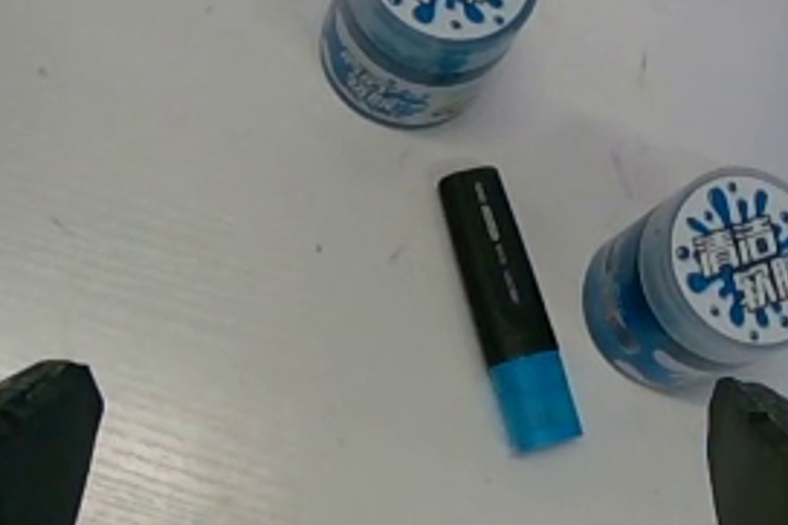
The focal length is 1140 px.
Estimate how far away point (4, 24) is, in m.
0.40
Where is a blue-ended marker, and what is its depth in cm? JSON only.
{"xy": [488, 245], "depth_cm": 41.2}
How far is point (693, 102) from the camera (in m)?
0.47
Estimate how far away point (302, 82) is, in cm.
42.5
